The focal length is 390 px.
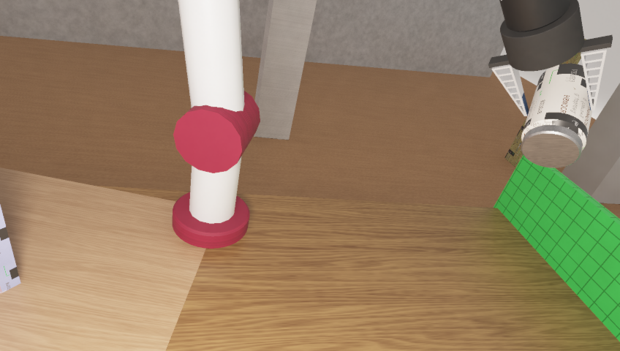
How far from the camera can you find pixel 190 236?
64.3 centimetres

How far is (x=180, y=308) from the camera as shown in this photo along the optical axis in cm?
55.2

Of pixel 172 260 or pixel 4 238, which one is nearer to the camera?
pixel 4 238

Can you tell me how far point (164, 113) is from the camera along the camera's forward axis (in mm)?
2455

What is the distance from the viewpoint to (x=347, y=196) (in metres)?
2.10

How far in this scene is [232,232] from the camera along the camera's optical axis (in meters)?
0.66

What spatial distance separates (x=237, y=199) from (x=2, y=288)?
0.36 metres

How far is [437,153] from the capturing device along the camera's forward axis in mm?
2794

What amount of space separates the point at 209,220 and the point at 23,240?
27.3cm

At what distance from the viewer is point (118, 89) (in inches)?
102.44

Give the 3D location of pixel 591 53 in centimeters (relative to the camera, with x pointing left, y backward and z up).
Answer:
(-31.6, -44.2, 13.7)

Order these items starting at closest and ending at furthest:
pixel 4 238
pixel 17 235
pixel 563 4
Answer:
pixel 563 4 < pixel 4 238 < pixel 17 235

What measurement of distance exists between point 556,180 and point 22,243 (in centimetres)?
97.4

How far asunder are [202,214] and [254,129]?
0.550 ft

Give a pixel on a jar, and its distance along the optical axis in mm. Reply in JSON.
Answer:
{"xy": [558, 118], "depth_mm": 483}

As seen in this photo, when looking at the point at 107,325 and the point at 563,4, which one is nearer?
the point at 563,4

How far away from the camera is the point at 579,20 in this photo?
0.43 m

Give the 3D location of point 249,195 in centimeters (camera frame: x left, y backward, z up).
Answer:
(12.4, -80.6, -4.1)
